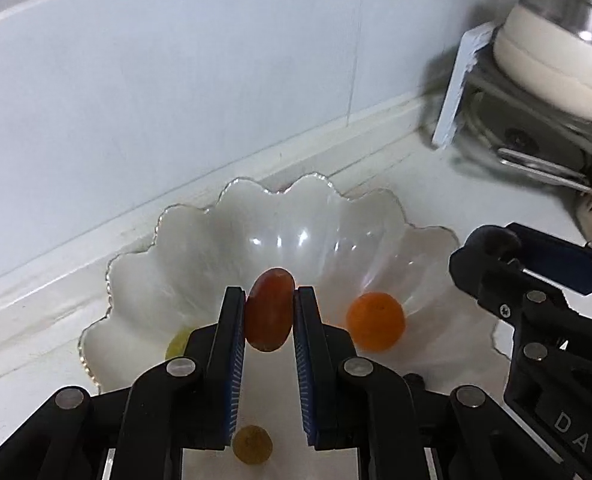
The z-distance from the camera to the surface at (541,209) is 16.0 in.
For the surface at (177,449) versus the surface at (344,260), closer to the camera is the surface at (177,449).
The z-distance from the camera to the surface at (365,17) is 12.0 in.
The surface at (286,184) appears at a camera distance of 14.4 in.
